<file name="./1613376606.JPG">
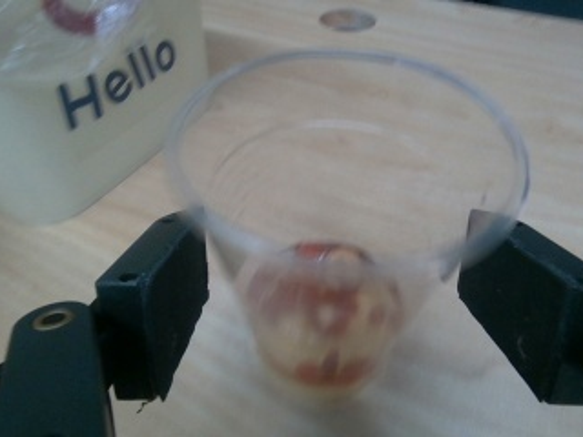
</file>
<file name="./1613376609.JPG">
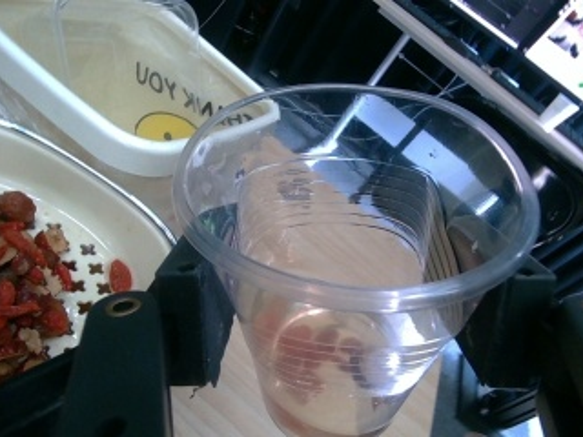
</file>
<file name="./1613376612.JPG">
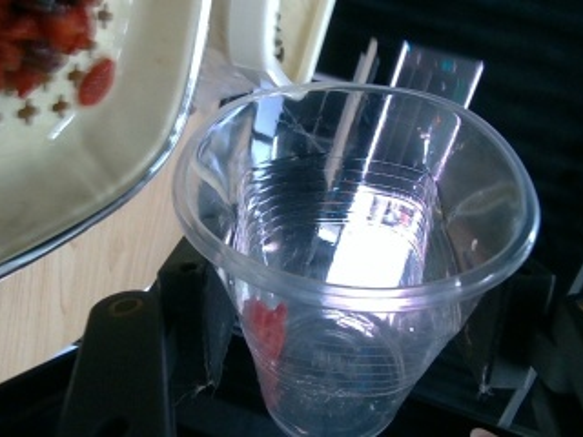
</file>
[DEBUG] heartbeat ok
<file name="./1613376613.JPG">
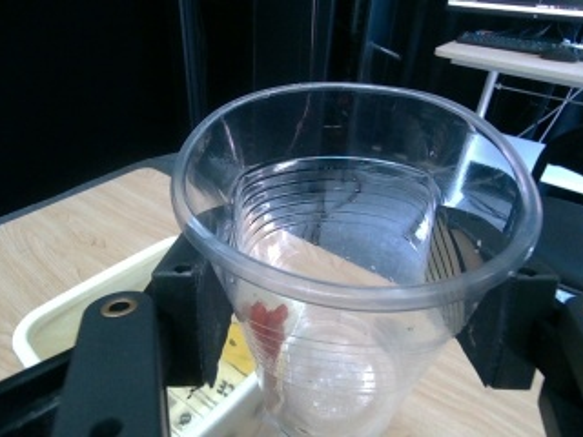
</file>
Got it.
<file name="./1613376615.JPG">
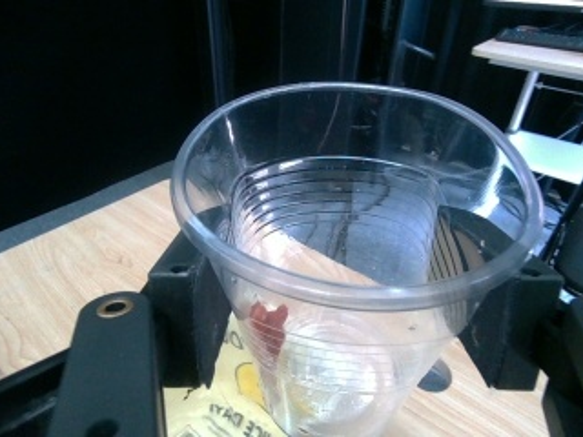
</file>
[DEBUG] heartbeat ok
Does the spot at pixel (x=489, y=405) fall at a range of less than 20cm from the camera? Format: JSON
{"value": false}
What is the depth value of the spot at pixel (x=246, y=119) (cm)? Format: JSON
{"value_cm": 11.3}
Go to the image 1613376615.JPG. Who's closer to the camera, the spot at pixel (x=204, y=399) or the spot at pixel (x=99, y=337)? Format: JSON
{"value": "spot at pixel (x=99, y=337)"}
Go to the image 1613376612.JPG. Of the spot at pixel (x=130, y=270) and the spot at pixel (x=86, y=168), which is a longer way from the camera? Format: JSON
{"value": "spot at pixel (x=130, y=270)"}
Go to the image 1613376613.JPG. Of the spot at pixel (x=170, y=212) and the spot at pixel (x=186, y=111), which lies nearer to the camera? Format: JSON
{"value": "spot at pixel (x=170, y=212)"}
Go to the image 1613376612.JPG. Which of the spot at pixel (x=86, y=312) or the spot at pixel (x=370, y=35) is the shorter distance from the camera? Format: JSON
{"value": "spot at pixel (x=86, y=312)"}
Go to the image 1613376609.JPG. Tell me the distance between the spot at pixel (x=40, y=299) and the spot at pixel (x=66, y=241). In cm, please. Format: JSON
{"value_cm": 4.4}
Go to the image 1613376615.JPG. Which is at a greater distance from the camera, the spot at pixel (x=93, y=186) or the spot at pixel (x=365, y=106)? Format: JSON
{"value": "spot at pixel (x=93, y=186)"}
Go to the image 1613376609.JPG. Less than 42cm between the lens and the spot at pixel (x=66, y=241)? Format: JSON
{"value": true}
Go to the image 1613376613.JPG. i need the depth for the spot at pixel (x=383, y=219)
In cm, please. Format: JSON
{"value_cm": 14.7}
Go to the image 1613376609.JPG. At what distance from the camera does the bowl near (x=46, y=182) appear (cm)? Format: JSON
{"value_cm": 18.9}
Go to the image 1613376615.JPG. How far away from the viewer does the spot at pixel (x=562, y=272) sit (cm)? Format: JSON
{"value_cm": 83.4}
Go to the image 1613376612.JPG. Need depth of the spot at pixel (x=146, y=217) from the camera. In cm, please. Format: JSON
{"value_cm": 44.0}
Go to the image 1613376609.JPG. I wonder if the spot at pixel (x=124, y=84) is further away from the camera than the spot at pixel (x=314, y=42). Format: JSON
{"value": false}
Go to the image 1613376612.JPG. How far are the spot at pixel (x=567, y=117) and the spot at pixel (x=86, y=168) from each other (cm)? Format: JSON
{"value_cm": 221.8}
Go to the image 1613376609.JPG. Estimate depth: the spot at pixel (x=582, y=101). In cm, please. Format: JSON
{"value_cm": 147.4}
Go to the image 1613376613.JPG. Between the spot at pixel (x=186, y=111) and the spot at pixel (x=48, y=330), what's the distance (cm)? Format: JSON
{"value_cm": 139.4}
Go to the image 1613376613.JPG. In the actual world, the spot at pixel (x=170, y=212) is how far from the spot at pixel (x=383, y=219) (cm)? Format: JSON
{"value_cm": 55.0}
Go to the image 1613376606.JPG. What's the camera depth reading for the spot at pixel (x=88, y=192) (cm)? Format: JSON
{"value_cm": 19.2}
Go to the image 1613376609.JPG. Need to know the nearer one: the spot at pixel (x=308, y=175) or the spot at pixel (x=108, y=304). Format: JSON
{"value": "spot at pixel (x=108, y=304)"}
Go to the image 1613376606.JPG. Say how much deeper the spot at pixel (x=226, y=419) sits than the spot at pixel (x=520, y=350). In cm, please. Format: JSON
{"value_cm": 5.3}
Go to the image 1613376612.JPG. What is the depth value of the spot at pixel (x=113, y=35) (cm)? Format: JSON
{"value_cm": 13.6}
